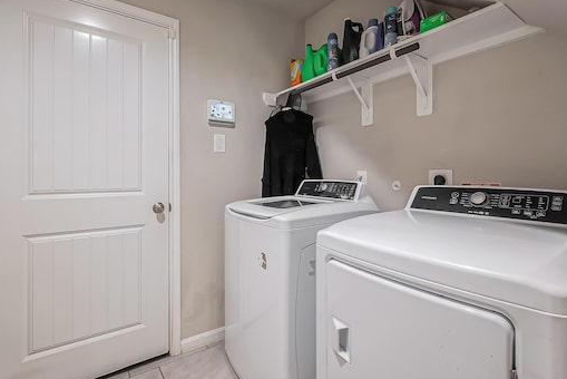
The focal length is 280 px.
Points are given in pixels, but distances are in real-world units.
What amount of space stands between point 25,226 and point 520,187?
7.64ft

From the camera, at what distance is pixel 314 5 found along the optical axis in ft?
7.05

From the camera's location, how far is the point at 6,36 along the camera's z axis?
1.35 meters

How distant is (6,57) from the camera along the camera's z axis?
53.4 inches

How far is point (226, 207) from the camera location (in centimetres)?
168

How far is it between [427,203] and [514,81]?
0.66m

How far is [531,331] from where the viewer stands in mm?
530

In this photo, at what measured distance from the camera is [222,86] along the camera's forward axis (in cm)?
201

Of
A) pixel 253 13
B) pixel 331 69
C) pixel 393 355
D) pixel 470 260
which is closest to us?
pixel 470 260

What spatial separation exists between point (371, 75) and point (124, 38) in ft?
5.10

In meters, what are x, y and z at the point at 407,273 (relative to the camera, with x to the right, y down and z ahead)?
(0.31, 0.21, 0.71)

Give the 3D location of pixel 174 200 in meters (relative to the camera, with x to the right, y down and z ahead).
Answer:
(-0.72, 0.06, 1.86)

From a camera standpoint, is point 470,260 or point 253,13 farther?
point 253,13

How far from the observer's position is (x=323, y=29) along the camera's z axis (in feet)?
7.25

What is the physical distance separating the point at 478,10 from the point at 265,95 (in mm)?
1448

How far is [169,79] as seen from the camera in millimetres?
1798

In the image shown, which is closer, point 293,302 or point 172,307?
point 293,302

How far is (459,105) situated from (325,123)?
0.98 metres

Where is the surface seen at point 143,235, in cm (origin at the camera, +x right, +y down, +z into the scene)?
(-87, 28, 177)

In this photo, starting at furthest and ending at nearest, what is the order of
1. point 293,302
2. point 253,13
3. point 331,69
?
point 253,13 > point 331,69 > point 293,302

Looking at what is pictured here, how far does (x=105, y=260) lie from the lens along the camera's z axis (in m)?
1.66

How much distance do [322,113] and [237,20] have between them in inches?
37.8
